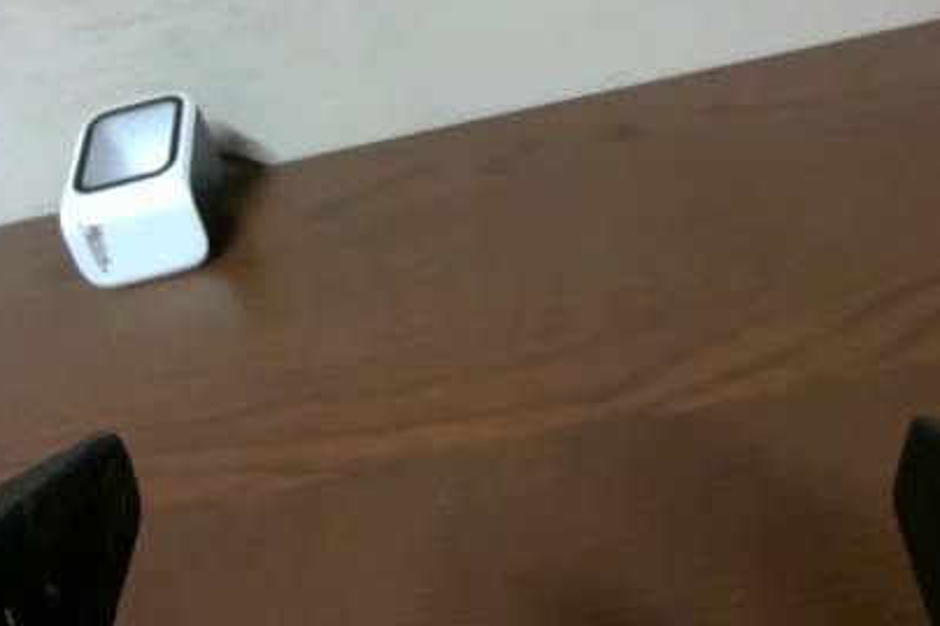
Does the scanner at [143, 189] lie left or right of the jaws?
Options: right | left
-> left
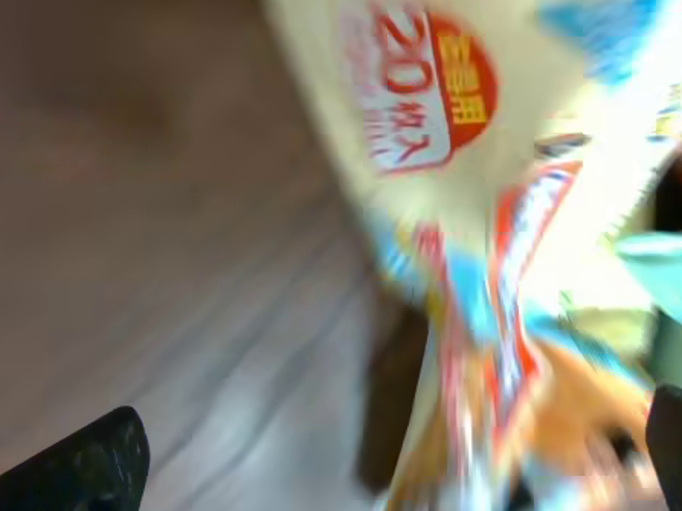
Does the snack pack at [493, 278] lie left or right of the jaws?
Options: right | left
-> right
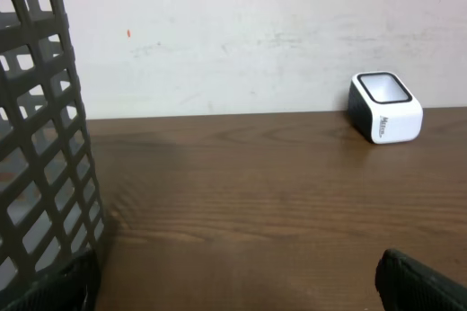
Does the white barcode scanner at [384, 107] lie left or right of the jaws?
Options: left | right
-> right
